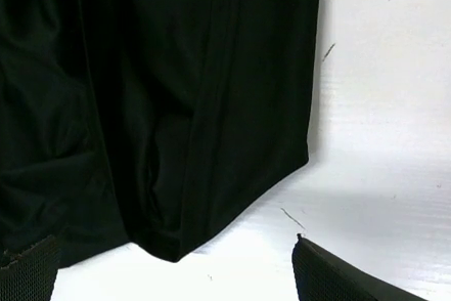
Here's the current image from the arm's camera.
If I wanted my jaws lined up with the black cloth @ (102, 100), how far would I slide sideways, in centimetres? 5.3 centimetres to the left
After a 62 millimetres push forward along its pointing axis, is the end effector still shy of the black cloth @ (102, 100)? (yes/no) Yes
